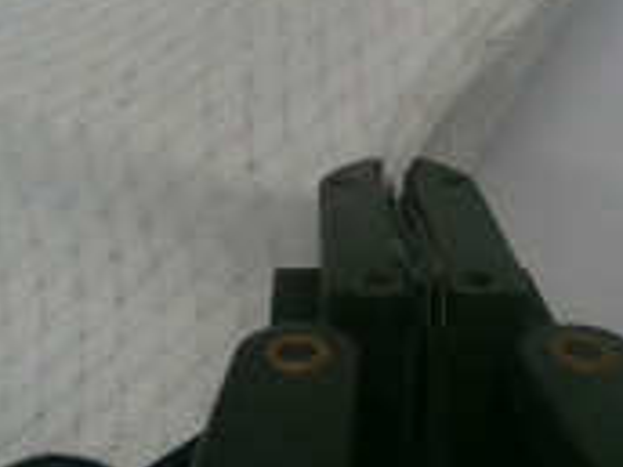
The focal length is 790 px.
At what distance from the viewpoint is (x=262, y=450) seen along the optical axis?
0.205 feet

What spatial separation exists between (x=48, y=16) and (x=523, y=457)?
0.144 meters

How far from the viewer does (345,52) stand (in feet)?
0.486

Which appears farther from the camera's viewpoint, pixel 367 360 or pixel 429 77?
pixel 429 77

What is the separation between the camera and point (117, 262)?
143 mm

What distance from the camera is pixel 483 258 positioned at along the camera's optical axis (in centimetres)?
8.4

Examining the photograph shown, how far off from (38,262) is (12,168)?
21 millimetres

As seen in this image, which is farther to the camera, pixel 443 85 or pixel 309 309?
pixel 443 85

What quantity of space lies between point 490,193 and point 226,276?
0.051 meters

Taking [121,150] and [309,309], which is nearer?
[309,309]

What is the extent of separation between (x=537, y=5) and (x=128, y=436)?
0.326ft

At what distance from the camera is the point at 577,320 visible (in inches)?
5.52

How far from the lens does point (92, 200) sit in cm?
14.8

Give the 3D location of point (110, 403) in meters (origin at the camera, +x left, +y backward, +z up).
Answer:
(0.032, -0.129, -0.027)

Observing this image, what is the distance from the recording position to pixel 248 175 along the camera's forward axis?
13.8 centimetres

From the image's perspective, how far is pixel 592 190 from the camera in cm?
14.6

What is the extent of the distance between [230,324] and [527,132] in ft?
0.216

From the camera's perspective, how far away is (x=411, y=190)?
0.107 metres

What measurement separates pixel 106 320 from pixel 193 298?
0.017 metres

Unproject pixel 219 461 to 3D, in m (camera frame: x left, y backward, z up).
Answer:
(0.007, -0.062, -0.017)

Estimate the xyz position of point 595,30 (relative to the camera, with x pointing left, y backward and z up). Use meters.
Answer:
(-0.056, -0.152, 0.040)
